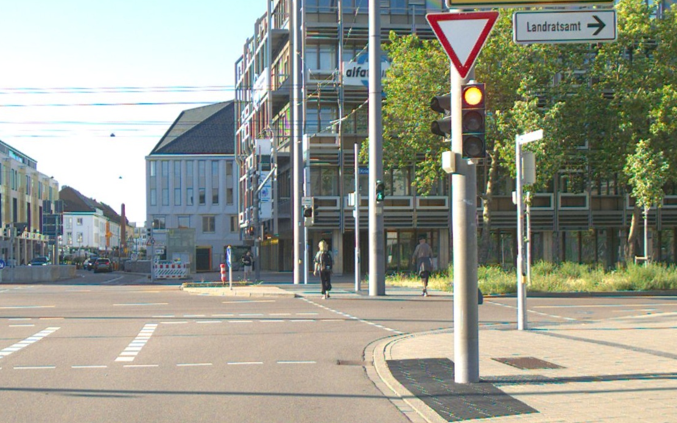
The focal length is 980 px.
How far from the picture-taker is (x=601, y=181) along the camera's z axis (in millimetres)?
73586

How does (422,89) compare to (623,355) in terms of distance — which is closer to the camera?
(623,355)

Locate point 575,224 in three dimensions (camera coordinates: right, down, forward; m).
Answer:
(16.26, 0.92, 69.46)

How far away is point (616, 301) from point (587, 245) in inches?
2103

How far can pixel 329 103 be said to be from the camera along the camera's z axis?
67.4 m

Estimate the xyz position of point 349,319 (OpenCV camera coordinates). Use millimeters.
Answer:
(229, 2225, 21280)

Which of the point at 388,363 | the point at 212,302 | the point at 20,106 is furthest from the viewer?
the point at 20,106

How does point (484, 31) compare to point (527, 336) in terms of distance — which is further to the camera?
point (527, 336)

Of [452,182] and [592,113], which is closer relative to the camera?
[592,113]

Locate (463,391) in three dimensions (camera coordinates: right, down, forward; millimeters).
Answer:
(1367, 1890, 10878)

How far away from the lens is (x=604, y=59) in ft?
199

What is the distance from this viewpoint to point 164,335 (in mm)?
17475

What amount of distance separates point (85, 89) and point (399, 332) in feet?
61.7

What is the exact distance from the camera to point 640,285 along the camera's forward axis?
30941 millimetres

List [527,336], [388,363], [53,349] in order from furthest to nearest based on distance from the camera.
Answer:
[527,336]
[53,349]
[388,363]

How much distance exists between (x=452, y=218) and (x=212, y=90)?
117 ft

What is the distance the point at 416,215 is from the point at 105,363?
55.0 meters

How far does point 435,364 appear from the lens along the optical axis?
13107mm

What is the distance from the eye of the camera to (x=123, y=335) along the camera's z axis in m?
17.4

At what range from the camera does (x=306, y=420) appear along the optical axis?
8775mm

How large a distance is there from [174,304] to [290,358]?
1230 centimetres

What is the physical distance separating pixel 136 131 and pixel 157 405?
28.0m

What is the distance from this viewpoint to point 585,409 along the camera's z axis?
9178 millimetres
